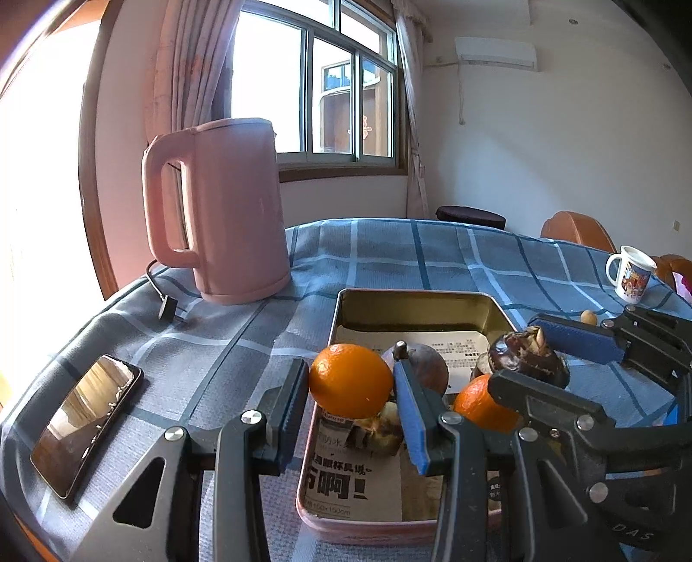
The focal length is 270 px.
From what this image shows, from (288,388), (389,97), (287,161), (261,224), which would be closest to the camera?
(288,388)

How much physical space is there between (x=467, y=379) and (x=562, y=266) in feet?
1.27

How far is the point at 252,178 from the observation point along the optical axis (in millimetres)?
276

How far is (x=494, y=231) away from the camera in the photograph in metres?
0.43

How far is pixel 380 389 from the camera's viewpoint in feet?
0.36

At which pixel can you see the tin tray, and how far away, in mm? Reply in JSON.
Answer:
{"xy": [415, 303], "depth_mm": 248}

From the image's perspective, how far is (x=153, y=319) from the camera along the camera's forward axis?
0.834ft

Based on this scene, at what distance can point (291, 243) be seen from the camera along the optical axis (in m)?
0.44

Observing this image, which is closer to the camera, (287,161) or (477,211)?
(287,161)

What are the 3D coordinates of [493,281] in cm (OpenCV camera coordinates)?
(21.1, -2.5, 34.5)

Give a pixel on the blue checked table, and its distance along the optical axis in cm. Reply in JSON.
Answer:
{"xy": [389, 255], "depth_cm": 40.2}

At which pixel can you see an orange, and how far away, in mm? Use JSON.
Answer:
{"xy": [350, 381], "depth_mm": 108}

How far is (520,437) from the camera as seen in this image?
0.200ft

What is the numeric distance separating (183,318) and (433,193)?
2.69m

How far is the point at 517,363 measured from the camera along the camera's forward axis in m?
0.10

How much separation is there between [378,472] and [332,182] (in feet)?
5.20

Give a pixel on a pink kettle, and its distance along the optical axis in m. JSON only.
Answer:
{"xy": [225, 208], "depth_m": 0.269}

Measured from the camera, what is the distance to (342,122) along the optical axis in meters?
1.57

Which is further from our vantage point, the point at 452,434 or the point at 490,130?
the point at 490,130

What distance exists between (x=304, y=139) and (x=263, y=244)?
1302 mm

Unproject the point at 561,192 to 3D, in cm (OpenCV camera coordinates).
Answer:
(195.0, -96.6, 170.2)
